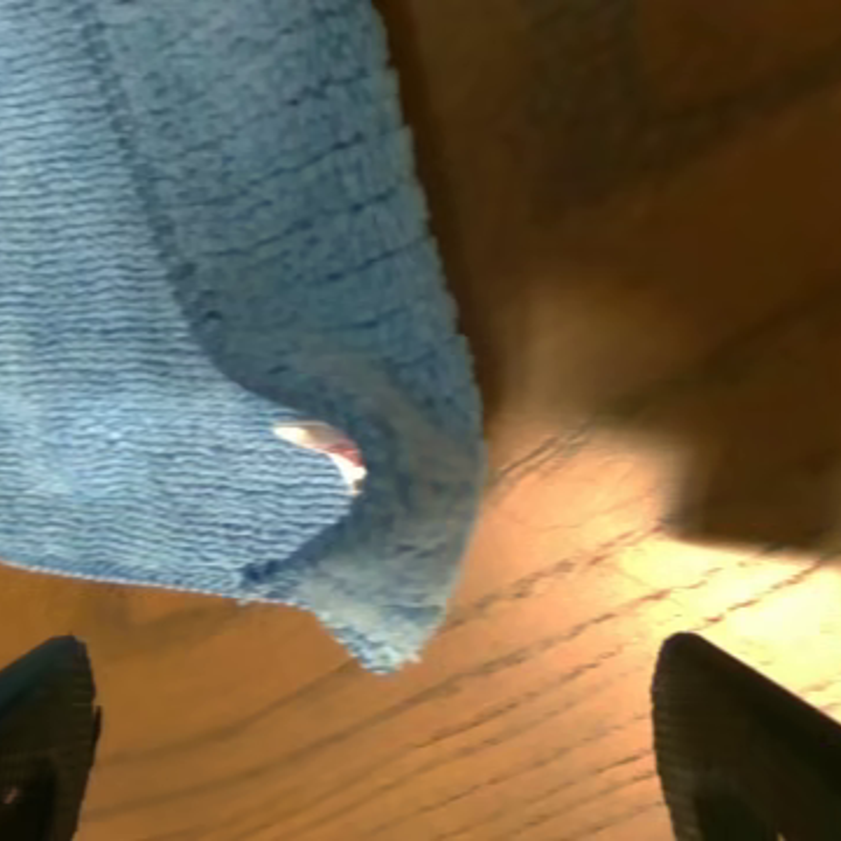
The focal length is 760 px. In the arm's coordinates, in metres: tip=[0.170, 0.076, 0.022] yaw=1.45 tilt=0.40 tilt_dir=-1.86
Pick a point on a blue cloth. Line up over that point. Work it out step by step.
Blue cloth: pixel (31, 248)
Going straight down, the gripper lands at: (423, 598)
Error right in the picture: about -0.079 m
Error up in the picture: about 0.046 m
Picture right, in the arm's axes = (cos(yaw), sin(yaw)) = (cos(1.45), sin(1.45)) = (0.121, 0.993)
Picture up, in the arm's axes = (-sin(yaw), cos(yaw)) = (-0.993, 0.121)
Move = error right * picture right + error up * picture up = -0.079 * (0.121, 0.993) + 0.046 * (-0.993, 0.121) = (-0.055, -0.073) m
New position = tip + move = (0.170, 0.076) + (-0.055, -0.073) = (0.115, 0.003) m
Length of the move = sqrt((-0.055)^2 + (-0.073)^2) = 0.091 m
Lined up already (within 0.02 m)? 0.091 >= 0.02, so no
